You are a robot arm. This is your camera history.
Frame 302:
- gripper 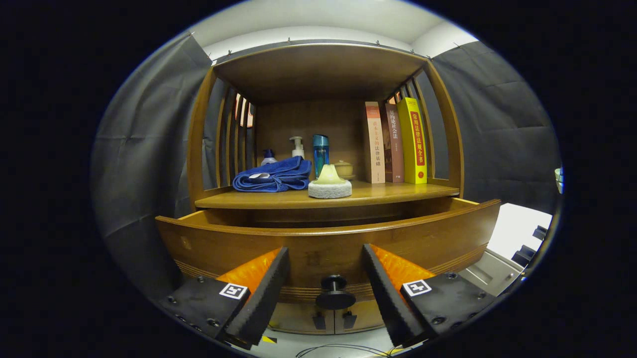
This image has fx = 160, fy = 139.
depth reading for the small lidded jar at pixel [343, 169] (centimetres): 52.6
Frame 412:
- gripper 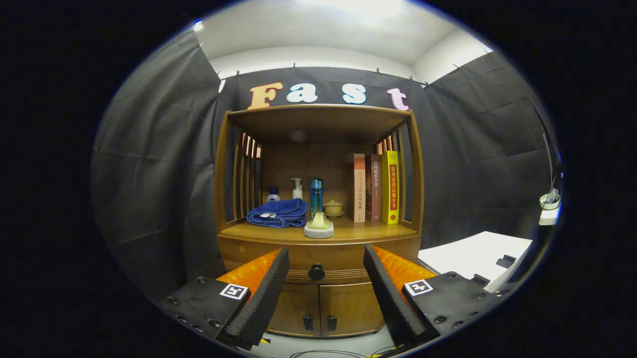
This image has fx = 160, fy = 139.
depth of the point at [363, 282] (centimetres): 35.7
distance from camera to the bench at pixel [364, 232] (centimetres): 42.9
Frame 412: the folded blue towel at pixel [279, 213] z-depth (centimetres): 50.4
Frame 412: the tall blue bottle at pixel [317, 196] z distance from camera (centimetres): 68.8
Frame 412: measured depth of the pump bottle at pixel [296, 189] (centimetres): 70.6
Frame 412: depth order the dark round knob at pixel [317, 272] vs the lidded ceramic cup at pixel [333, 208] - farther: lidded ceramic cup
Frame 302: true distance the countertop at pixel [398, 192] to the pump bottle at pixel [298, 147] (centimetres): 40.8
